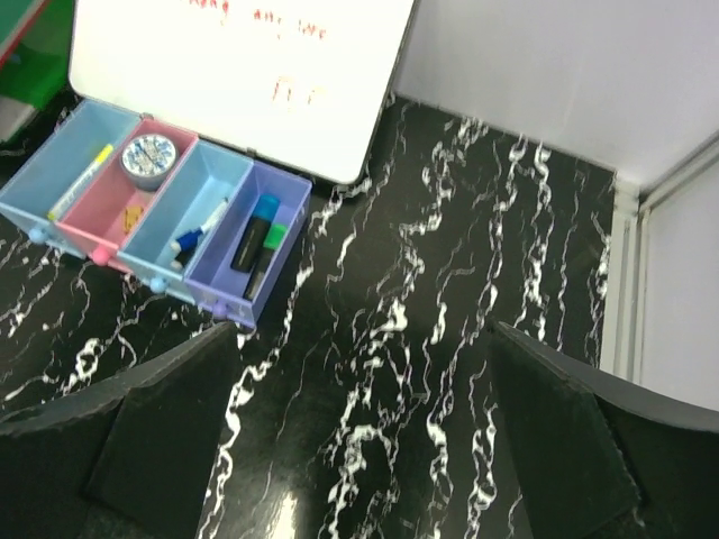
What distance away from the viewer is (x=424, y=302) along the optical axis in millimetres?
549

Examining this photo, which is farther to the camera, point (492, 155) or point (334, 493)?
point (492, 155)

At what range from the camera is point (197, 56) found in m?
0.554

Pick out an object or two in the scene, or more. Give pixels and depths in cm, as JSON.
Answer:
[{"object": "blue-topped marker", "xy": [256, 228], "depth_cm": 53.9}]

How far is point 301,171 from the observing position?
23.08 inches

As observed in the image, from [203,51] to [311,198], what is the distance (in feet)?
0.745

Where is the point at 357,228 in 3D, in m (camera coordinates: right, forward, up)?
(-0.008, 0.581, 0.060)

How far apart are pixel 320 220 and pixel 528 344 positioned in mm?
480

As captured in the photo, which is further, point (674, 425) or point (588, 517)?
point (588, 517)

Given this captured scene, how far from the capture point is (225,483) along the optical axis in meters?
0.442

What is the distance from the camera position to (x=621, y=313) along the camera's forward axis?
0.591 metres

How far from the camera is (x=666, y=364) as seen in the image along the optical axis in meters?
0.550

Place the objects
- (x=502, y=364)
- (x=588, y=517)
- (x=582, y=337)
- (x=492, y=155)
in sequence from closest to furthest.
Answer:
1. (x=588, y=517)
2. (x=502, y=364)
3. (x=582, y=337)
4. (x=492, y=155)

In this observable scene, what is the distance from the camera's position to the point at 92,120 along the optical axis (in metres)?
0.541

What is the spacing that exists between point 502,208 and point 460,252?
102 mm

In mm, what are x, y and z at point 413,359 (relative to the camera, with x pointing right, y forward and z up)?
(59, 518, -101)

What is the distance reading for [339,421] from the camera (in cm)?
48.0

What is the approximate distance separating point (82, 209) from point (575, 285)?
0.608m
